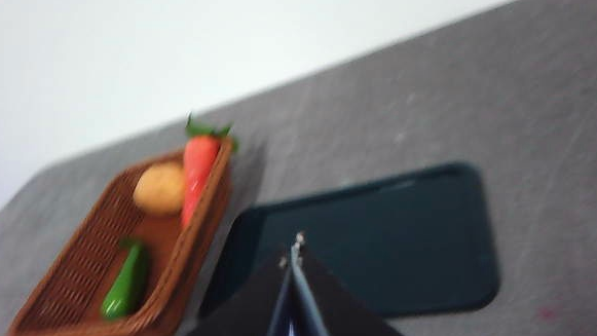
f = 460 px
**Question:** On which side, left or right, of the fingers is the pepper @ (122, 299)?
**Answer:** left

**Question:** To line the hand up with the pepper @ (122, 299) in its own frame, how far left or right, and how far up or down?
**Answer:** left 6.4 inches / down 8.2 inches

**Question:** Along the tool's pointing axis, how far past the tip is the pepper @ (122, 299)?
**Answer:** 10.5 inches

